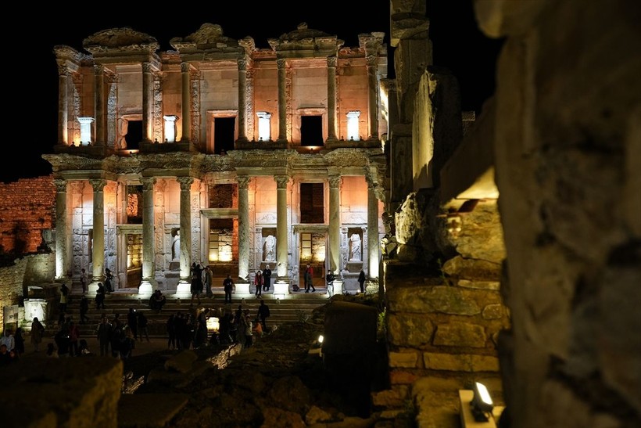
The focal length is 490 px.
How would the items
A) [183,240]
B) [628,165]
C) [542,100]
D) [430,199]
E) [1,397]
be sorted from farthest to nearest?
[183,240], [430,199], [1,397], [542,100], [628,165]

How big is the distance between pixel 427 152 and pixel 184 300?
1655cm

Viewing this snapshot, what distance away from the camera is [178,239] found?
24.0 meters

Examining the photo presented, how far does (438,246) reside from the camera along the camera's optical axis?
455 cm

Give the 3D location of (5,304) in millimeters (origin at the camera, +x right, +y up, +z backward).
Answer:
(-12983, -3742, -20094)

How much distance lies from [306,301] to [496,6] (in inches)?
728

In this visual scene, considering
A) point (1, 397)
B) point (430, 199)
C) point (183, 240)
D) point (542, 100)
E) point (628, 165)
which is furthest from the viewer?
point (183, 240)

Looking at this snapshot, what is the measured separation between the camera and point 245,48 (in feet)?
70.7

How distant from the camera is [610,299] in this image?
119cm

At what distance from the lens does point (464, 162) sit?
306 cm

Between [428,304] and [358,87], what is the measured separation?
20.4 meters

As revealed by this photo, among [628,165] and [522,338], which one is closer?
[628,165]

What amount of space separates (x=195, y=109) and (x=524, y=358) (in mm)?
23959

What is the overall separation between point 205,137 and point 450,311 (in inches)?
844

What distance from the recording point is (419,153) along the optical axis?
22.6 feet

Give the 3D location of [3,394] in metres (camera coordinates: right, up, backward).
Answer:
(-1.69, -0.96, -2.59)

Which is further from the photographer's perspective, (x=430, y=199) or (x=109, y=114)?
(x=109, y=114)

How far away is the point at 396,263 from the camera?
598 cm

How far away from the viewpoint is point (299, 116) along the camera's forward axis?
2389cm

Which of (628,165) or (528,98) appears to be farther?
(528,98)

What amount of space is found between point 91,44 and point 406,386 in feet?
75.2

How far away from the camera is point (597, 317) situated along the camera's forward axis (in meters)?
1.23

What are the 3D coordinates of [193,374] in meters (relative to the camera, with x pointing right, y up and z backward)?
(-1.77, -2.23, -6.78)
